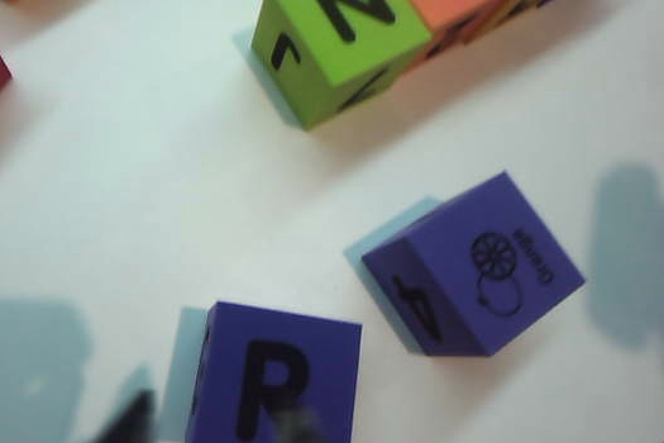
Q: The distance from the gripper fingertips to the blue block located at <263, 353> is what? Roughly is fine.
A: roughly 9 cm
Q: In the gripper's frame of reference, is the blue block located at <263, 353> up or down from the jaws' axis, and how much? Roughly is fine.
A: 6 cm down
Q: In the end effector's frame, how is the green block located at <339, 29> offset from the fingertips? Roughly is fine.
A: 3 cm right, 2 cm up, 17 cm forward
